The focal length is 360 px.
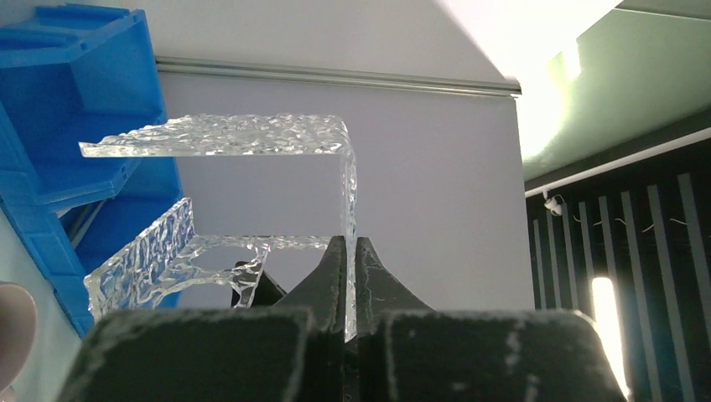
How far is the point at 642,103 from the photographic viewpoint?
5.443 feet

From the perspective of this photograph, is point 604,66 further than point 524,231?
Yes

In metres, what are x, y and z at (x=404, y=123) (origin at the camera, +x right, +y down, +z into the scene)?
(0.122, -0.206, 0.951)

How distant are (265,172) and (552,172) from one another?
8.003 feet

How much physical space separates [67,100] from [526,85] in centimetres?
106.4

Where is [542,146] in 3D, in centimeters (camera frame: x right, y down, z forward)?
(112.1, -33.8, 218.8)

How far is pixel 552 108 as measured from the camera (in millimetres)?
1708

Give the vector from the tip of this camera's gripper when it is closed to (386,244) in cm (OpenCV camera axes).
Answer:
(7.0, 8.5, 73.1)

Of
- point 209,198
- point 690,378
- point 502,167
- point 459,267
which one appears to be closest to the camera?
point 209,198

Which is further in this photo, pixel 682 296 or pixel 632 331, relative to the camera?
pixel 632 331

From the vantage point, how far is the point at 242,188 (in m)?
0.849

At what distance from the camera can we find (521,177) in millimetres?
984

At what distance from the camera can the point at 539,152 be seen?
2322mm

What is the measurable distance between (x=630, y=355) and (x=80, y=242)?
2.958 metres

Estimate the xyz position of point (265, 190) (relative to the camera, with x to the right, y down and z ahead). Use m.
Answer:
(-0.221, -0.026, 0.858)

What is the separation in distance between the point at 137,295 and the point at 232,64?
832 mm

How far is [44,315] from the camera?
46.1cm

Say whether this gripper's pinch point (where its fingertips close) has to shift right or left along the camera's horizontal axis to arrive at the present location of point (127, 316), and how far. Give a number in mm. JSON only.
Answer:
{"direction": "left", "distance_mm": 20}

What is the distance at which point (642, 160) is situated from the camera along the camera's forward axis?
2222mm

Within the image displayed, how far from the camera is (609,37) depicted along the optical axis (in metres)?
1.218

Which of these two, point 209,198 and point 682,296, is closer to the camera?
point 209,198

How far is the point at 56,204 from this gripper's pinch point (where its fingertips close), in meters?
0.400

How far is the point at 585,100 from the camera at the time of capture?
1639 millimetres

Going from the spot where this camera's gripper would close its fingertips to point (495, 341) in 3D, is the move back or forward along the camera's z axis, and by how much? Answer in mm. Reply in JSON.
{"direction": "back", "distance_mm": 117}

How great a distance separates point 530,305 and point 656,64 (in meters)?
1.151

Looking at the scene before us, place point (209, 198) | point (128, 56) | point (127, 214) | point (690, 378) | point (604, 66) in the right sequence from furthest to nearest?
point (690, 378), point (604, 66), point (209, 198), point (127, 214), point (128, 56)

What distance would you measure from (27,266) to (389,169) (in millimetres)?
703
